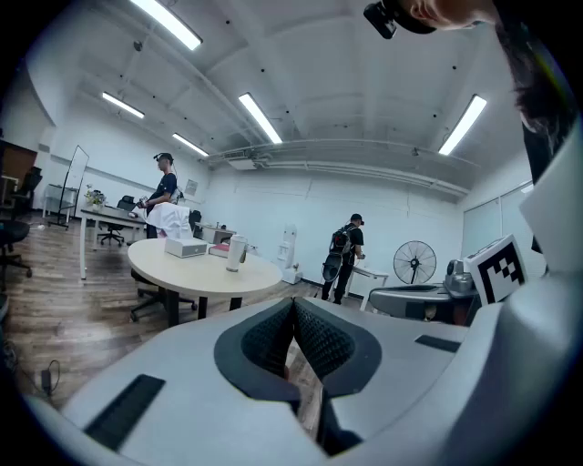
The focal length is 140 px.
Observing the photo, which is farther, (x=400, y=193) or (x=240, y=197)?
(x=240, y=197)

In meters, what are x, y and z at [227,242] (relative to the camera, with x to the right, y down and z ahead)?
(-1.759, 0.315, 3.571)

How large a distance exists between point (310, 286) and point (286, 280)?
60.0 cm

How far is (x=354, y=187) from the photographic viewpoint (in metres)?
3.23

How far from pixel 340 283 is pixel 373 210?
6.399 ft

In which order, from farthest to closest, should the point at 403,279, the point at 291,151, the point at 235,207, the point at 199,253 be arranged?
the point at 235,207 > the point at 291,151 > the point at 403,279 > the point at 199,253

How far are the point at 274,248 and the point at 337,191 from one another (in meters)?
2.24

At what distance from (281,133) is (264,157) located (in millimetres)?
816

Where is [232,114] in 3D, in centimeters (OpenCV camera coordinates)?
(-142.5, -284.7, 260.1)

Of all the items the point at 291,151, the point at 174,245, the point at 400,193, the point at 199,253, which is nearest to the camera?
the point at 174,245

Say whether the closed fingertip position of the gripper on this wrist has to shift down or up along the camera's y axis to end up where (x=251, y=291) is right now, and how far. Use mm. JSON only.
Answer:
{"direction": "down", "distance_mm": 208}

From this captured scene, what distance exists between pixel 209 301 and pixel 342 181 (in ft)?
12.25

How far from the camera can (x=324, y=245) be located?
328.1 centimetres

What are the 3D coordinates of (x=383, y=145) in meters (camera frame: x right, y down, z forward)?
(2.163, -2.018, 2.563)

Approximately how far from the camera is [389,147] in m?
2.53

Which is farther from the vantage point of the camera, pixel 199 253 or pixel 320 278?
pixel 320 278

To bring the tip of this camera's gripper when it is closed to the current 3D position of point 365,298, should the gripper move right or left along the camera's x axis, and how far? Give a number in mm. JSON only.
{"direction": "right", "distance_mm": 1192}

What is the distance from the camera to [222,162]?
4.95 metres

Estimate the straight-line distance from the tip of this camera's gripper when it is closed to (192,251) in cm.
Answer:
89.1

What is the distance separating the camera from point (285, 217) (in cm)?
375.6

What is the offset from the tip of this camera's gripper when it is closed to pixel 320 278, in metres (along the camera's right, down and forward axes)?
(0.685, 1.108, 3.087)

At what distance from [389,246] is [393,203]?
1043 millimetres

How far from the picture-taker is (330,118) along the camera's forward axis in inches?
104.08

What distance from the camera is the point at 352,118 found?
2475mm

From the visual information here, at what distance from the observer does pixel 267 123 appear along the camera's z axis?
6.960ft

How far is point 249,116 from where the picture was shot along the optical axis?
2741 mm

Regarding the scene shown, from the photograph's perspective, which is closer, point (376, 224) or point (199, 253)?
point (199, 253)
